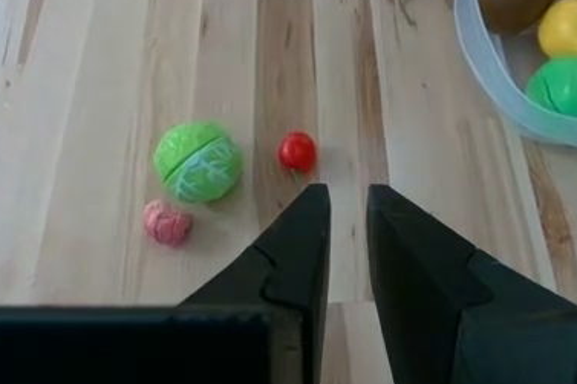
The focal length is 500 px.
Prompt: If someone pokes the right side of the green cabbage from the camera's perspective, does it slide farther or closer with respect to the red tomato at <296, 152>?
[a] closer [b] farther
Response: [b] farther

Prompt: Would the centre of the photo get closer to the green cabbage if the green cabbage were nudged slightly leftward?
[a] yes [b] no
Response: [b] no

